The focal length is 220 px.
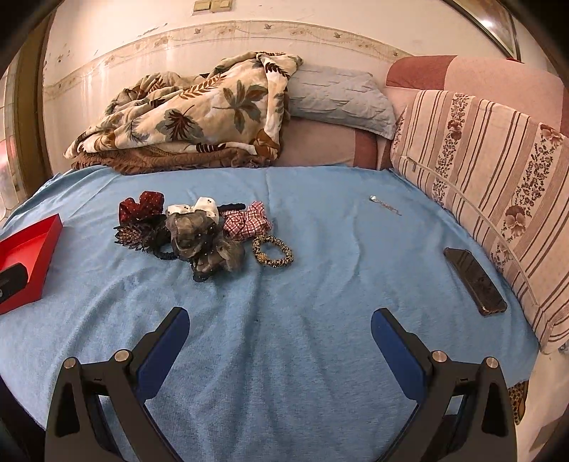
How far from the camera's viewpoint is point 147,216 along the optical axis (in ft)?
0.918

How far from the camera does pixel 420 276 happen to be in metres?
0.279

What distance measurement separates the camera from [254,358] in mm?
183

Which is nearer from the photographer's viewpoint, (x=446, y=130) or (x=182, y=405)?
(x=182, y=405)

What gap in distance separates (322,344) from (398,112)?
0.764m

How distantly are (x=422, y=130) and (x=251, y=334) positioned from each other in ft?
2.199

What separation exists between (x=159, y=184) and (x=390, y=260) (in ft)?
1.759

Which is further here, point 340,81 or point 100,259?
point 340,81

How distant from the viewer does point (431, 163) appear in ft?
1.516

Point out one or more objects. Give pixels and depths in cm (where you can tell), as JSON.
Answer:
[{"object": "leopard-print scrunchie", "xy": [272, 251], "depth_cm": 30.9}, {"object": "small silver chain", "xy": [386, 206]}, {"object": "dark phone", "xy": [475, 281]}, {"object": "striped cushion", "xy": [498, 199]}]

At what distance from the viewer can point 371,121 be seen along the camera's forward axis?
0.571 meters

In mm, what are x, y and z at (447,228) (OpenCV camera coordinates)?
(389, -42, 402)

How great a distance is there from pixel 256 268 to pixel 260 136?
18.43 inches

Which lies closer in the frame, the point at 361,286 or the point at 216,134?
the point at 361,286

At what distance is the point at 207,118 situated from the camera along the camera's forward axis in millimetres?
500

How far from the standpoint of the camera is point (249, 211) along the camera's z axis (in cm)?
34.1

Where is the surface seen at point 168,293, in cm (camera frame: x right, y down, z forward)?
(-13.2, 5.6, 23.2)

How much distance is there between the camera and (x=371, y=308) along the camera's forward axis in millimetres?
235
